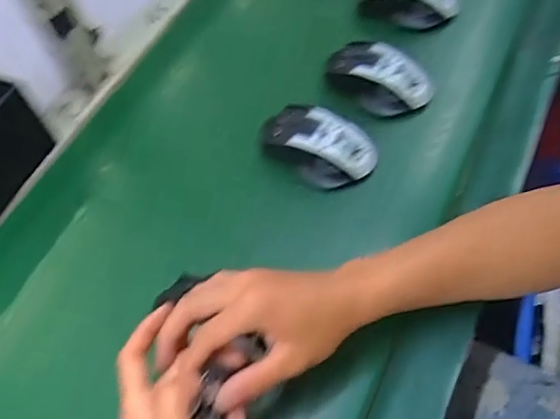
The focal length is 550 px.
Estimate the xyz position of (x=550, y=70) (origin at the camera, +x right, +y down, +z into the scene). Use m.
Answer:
(0.281, -0.144, 0.571)

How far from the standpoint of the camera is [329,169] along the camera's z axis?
51.8cm

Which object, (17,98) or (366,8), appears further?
(366,8)

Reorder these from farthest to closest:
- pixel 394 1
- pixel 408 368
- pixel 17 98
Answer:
pixel 394 1, pixel 17 98, pixel 408 368

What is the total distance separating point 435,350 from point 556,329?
18.56 inches

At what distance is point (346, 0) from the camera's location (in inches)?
37.43

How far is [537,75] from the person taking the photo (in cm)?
57.2

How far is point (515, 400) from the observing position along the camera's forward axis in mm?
563

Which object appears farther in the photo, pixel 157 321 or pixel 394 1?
pixel 394 1

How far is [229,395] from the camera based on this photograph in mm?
364

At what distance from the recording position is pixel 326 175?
0.520m

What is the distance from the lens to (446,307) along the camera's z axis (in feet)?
1.407

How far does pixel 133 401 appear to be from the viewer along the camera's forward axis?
0.361 m

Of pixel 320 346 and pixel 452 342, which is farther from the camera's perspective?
pixel 452 342

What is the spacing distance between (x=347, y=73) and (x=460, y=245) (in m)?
0.244

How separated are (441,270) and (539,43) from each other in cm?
33.4

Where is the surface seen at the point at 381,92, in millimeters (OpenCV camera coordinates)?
(103, -119, 559)

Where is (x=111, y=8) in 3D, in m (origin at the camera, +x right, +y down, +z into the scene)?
(-0.282, -0.336, 0.918)

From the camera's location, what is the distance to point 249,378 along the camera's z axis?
366 millimetres

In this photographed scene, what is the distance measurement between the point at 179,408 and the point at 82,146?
500 millimetres

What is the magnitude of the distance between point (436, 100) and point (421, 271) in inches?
9.16

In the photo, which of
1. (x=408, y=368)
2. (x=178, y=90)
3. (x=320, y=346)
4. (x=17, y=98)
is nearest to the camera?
(x=320, y=346)

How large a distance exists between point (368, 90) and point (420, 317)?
0.246 metres
